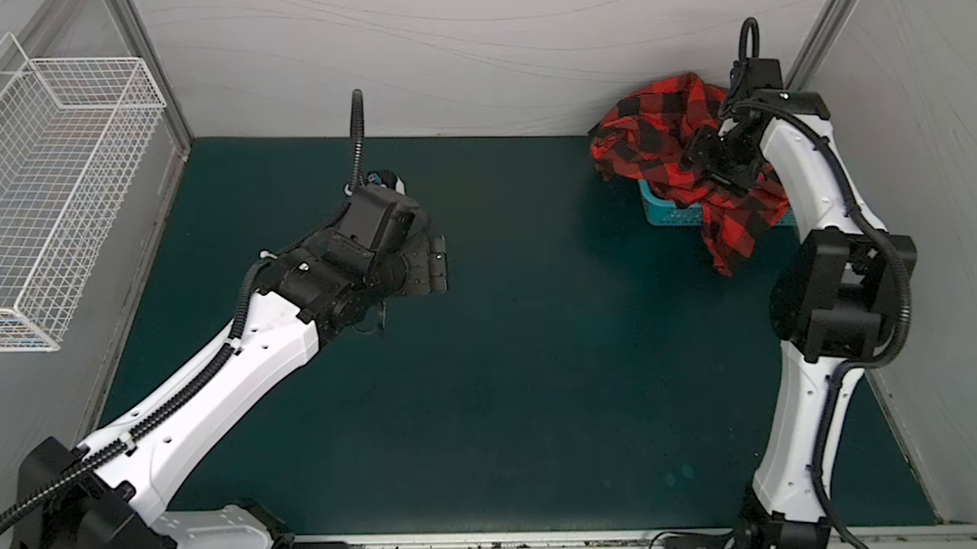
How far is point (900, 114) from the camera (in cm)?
91.8
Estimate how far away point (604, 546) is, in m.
0.786
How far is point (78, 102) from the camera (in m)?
0.828
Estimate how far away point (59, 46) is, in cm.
84.7
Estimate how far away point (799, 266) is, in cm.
60.2
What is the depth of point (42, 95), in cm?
79.9
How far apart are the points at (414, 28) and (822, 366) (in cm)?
79.4
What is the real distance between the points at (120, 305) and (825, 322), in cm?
103.3
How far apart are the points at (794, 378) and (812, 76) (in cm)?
72.3
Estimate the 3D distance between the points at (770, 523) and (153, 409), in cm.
62.5
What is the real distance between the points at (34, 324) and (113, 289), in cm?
52.8
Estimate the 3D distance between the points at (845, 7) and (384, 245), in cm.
91.4
